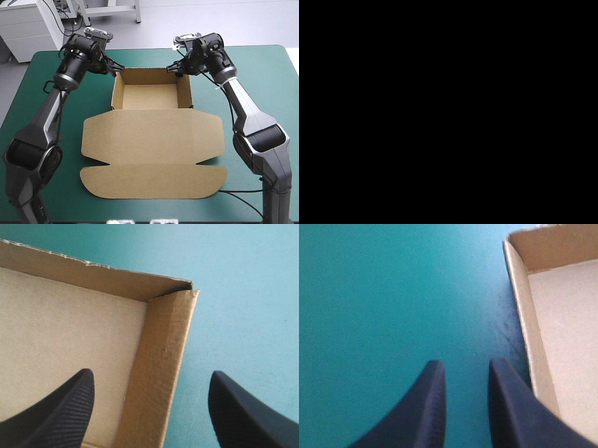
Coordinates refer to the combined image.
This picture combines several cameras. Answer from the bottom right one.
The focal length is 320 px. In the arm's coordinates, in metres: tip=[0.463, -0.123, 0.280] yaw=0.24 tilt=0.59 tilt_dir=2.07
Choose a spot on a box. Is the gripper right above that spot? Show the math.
Box: pixel (595, 341)
Where the gripper would land: (500, 370)
Error right in the picture ≈ 0.092 m
Error up in the picture ≈ 0.025 m
Picture right, in the arm's axes = (cos(yaw), sin(yaw)) = (cos(0.24), sin(0.24)) = (0.971, 0.238)
Picture up, in the arm's axes = (-sin(yaw), cos(yaw)) = (-0.238, 0.971)
Move = error right × picture right + error up × picture up = 0.092 × (0.971, 0.238) + 0.025 × (-0.238, 0.971) = (0.083, 0.046) m
New position = tip + move = (0.463, -0.123) + (0.083, 0.046) = (0.546, -0.077) m
Length of the move = √(0.083² + 0.046²) = 0.095 m
Lined up (within 0.02 m)? 0.095 ≥ 0.02, so no
